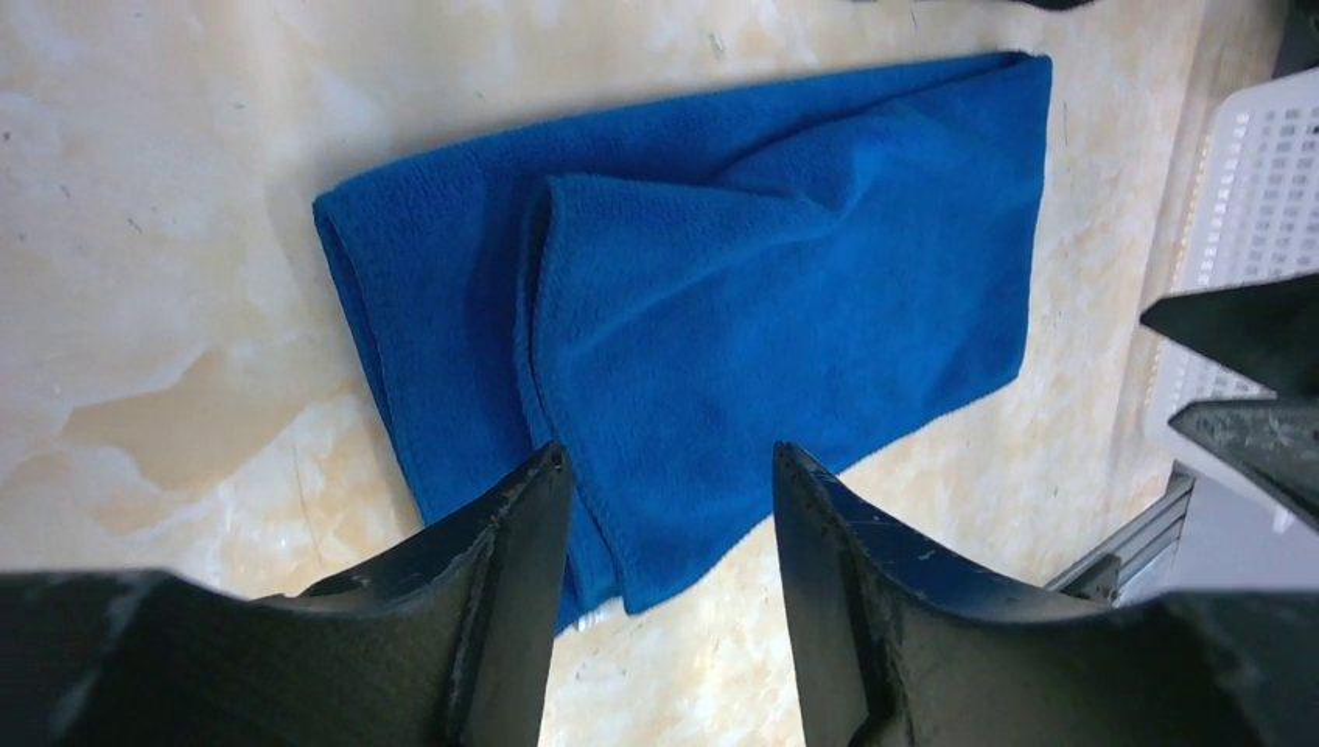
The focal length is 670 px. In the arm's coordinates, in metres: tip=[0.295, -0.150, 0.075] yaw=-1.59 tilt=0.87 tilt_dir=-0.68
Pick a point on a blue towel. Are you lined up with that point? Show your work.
Blue towel: at (675, 280)
Going straight down, the gripper lands at: (561, 408)
Error right in the image ≈ 0.033 m
Error up in the image ≈ 0.036 m
Image right, in the arm's axes = (cos(yaw), sin(yaw)) = (cos(-1.59), sin(-1.59)) = (-0.019, -1.000)
Image up, in the arm's axes = (-sin(yaw), cos(yaw)) = (1.000, -0.019)
Move = error right × image right + error up × image up = 0.033 × (-0.019, -1.000) + 0.036 × (1.000, -0.019) = (0.035, -0.034) m
New position = tip + move = (0.295, -0.150) + (0.035, -0.034) = (0.330, -0.184) m
Length of the move = √(0.035² + (-0.034)²) = 0.049 m
Lined up (within 0.02 m)? 0.049 ≥ 0.02, so no
